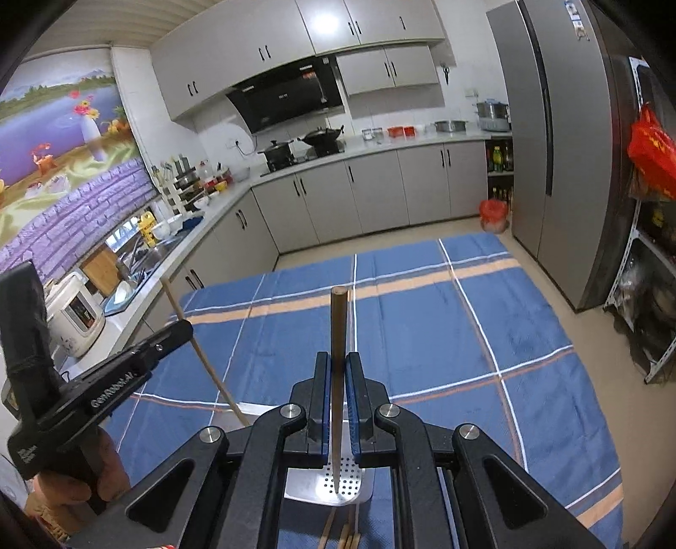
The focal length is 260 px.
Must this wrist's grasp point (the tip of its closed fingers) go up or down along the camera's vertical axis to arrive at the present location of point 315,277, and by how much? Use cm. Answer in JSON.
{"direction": "up", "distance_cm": 6.7}

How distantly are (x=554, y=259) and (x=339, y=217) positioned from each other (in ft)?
5.377

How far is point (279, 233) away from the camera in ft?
7.165

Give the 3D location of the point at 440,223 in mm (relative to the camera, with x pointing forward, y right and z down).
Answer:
(2054, 920, -590)

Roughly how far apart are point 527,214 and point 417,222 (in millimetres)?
943

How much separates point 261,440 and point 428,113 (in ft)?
8.586

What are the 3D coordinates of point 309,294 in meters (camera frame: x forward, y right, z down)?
(0.493, -0.047, 0.004)

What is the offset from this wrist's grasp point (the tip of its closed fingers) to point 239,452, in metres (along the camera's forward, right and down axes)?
(-0.068, -0.028, 0.009)

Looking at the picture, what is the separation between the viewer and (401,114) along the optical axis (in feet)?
6.233

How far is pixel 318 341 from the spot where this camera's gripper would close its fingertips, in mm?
271

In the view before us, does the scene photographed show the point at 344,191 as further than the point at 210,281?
Yes

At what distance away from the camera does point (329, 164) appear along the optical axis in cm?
179.2

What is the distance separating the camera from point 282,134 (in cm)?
207.1

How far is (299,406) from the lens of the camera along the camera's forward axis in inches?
3.11

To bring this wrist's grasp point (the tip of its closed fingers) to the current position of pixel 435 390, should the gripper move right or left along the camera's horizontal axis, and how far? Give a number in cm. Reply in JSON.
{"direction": "right", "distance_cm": 12.1}

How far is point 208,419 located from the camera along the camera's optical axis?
0.323m

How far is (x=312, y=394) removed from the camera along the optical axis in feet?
0.289

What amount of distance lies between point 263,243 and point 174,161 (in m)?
1.110

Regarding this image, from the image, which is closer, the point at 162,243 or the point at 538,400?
the point at 538,400

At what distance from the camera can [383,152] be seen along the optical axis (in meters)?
1.708

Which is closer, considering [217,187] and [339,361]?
[339,361]

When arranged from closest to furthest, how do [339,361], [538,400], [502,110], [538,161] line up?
[339,361], [538,400], [538,161], [502,110]

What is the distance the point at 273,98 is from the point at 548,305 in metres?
2.322

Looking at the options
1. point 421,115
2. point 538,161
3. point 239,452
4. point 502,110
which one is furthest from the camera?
point 421,115

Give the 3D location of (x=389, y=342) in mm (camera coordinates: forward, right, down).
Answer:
(358, 78, 71)

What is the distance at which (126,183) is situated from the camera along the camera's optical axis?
46.68 inches

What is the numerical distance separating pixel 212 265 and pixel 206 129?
1740mm
